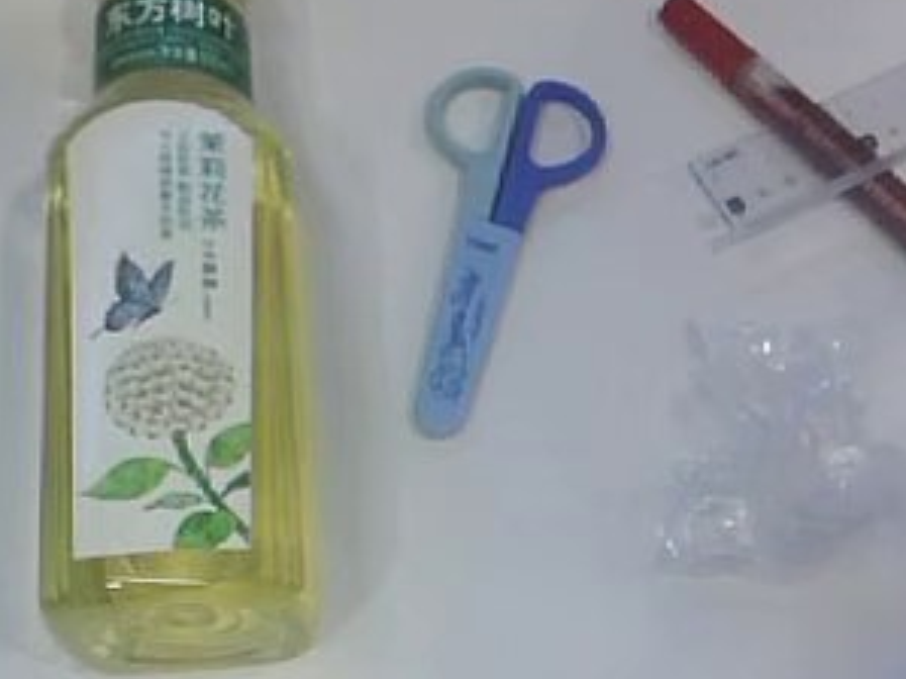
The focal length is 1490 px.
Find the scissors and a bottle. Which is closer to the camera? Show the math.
Scissors: pixel (507, 183), depth ≈ 43.9 cm
Bottle: pixel (177, 492), depth ≈ 33.0 cm
Compare the depths: 33.0 < 43.9
Closer to the camera: bottle
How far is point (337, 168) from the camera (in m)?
0.440
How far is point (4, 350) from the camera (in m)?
0.404
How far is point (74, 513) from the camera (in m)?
0.328
